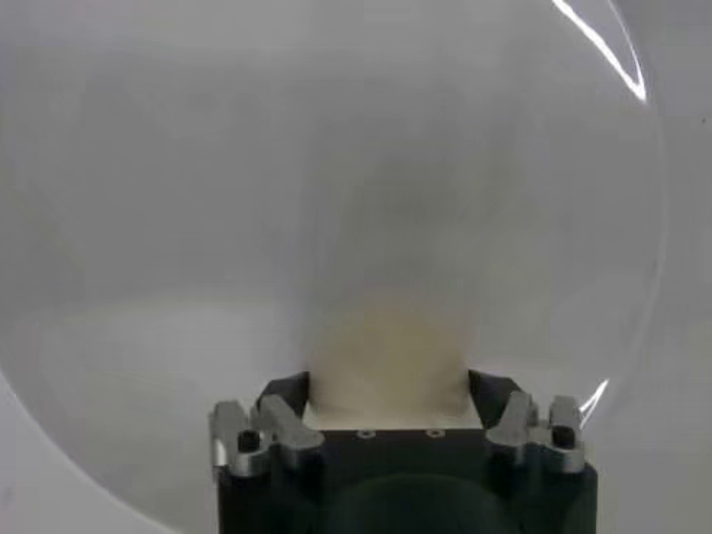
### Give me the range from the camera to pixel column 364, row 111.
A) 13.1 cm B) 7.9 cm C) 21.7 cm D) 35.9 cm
C

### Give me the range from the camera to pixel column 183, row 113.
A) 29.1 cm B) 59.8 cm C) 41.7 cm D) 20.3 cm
D

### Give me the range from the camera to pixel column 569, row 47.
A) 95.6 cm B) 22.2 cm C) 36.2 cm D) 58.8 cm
B

